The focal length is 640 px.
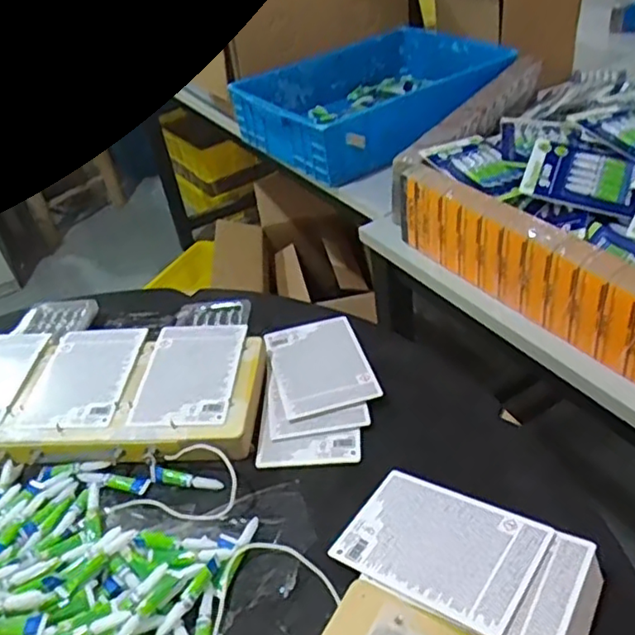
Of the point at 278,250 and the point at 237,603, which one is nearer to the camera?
the point at 237,603

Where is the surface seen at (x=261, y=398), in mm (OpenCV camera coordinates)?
(-67, 97, 761)

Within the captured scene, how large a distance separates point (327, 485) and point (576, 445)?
37.82 inches

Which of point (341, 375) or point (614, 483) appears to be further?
point (614, 483)

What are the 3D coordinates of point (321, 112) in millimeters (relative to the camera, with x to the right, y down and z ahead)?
(8, -463, 1436)

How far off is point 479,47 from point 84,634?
1.259 meters

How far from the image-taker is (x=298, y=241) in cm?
184.4

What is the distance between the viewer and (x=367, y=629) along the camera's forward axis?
1.688ft

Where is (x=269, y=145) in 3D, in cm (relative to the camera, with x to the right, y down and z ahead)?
(-10.0, -35.8, 131.7)

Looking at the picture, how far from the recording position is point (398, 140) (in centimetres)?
119.2

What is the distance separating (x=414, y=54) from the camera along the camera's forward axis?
1.507 m

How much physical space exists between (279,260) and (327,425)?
1125 millimetres

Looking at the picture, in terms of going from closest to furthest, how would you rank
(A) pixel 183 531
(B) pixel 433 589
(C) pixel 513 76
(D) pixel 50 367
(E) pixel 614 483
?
(B) pixel 433 589 → (A) pixel 183 531 → (D) pixel 50 367 → (C) pixel 513 76 → (E) pixel 614 483

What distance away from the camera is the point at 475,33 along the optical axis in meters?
1.386

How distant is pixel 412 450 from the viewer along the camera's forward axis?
0.693m

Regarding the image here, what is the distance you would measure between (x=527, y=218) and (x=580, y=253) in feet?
0.277

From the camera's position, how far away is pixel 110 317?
36.71 inches

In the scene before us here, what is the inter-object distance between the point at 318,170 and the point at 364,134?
10.6 cm

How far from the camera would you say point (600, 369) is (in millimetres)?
739

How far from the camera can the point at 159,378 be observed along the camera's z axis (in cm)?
76.0

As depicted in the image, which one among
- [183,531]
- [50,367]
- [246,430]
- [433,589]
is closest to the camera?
[433,589]

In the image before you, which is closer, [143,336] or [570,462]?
[143,336]

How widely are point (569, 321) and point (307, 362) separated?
321 millimetres
